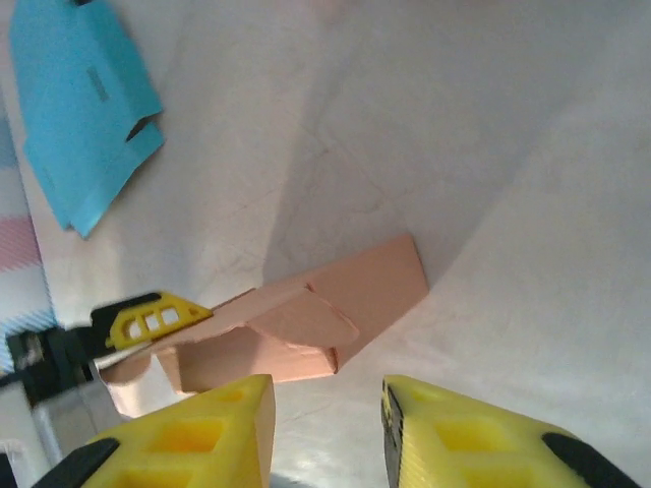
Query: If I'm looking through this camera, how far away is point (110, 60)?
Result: Approx. 38.0 cm.
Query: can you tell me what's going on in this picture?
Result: a gripper's view of a pale surface with a folded peach paper piece, a blue folded paper piece at the top left, and another yellow and black gripper reaching in from the left to the peach one.
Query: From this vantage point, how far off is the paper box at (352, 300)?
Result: Approx. 18.1 cm.
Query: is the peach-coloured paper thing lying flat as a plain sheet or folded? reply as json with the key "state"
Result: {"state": "folded"}
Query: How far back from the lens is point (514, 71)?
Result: Approx. 20.0 cm.
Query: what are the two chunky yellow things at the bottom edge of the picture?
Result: they're the fingers of the gripper the camera is on.
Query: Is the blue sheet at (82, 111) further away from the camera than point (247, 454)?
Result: Yes.
